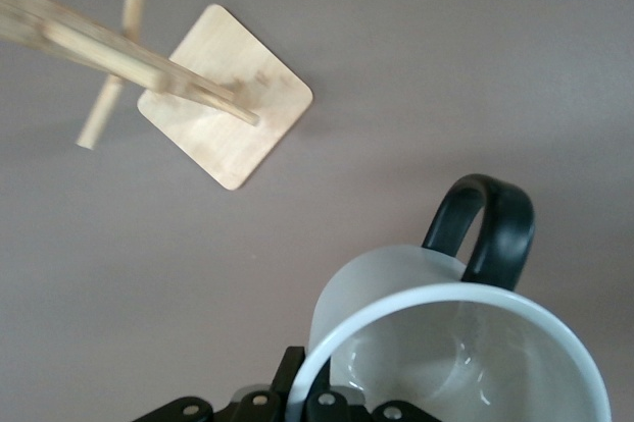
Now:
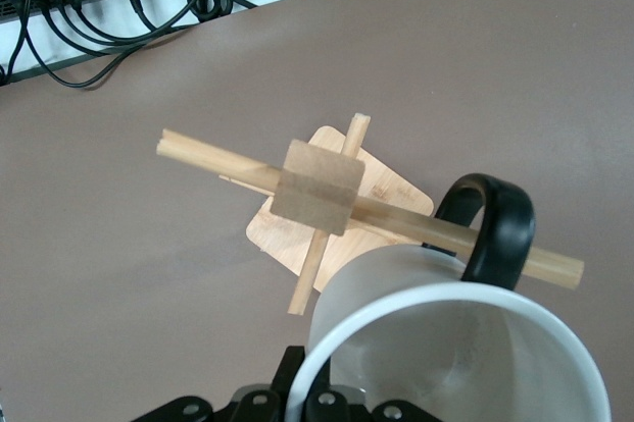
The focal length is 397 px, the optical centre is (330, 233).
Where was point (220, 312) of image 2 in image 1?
[114, 179]
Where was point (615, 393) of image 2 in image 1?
hidden
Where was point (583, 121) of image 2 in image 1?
[470, 26]
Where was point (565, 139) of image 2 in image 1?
[449, 42]
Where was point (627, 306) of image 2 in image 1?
hidden
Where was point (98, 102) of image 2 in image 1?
out of view
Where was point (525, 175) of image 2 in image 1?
[405, 76]
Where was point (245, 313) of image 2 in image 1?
[137, 182]
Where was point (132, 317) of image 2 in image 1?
[35, 176]
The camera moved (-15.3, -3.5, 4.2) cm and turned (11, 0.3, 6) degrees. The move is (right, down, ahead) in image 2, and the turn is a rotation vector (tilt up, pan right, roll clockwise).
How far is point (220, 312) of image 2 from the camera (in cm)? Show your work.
In image 1: (114, 179)
Lens distortion: small
Corrected for the turn = (114, 179) rotated by (-11, -0.3, -6) degrees = (111, 278)
Shift in x = 111 - 220 = -109 px
Pixels from centre = 111 - 330 = -219 px
Depth = (focal length * move right - pixels from centre * move ahead) / shift = (397 * (-15.3) - (-219) * 4.2) / (-109) = (-6074.1 - (-919.8)) / (-109) = -5154.3 / (-109) = 47.3 cm
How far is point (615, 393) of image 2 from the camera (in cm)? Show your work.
In image 1: hidden, so can't triangulate
Depth: about 45.3 cm
